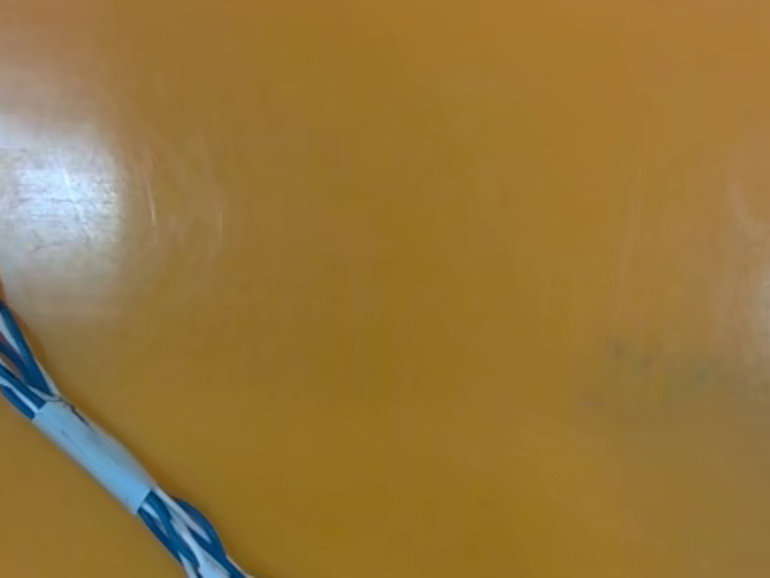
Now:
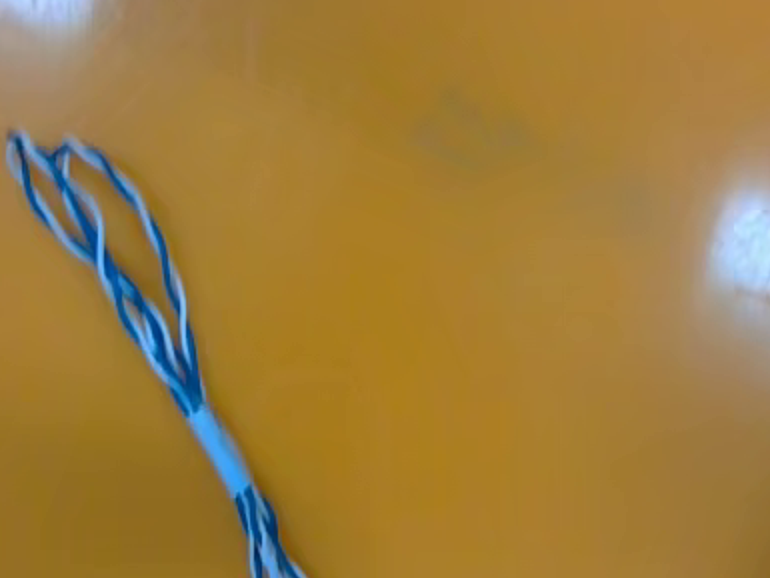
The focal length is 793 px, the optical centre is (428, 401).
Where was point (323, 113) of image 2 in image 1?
[460, 406]
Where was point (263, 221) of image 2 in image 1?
[411, 552]
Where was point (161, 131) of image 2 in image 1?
[266, 475]
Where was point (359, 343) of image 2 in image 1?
out of view
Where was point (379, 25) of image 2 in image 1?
[508, 286]
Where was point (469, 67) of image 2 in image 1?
[631, 307]
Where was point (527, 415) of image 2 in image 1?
out of view
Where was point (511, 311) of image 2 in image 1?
out of view
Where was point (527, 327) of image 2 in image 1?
out of view
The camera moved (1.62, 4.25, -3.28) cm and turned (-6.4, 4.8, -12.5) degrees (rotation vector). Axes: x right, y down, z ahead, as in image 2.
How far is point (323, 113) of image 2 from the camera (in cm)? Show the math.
Match in image 1: (460, 406)
Lens distortion: small
Without the rotation = (460, 406) rotated by (6.4, -4.8, 12.5) degrees = (402, 317)
Disparity in y = 317 - 113 = 204 px
Pixels from centre = 317 - 401 = -84 px
Depth = (focal length * move down - pixels from centre * move ahead) / disparity = (793 * 4.25 - (-84) * (-3.28)) / 204 = (3370.25 - 275.52) / 204 = 3094.73 / 204 = 15.2 cm
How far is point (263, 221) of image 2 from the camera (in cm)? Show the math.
Match in image 1: (411, 552)
Lens distortion: small
Without the rotation = (411, 552) rotated by (6.4, -4.8, 12.5) degrees = (323, 449)
Disparity in y = 449 - 221 = 228 px
Pixels from centre = 449 - 401 = 48 px
Depth = (focal length * move down - pixels from centre * move ahead) / disparity = (793 * 4.25 - 48 * (-3.28)) / 228 = (3370.25 - (-157.44)) / 228 = 3527.69 / 228 = 15.5 cm
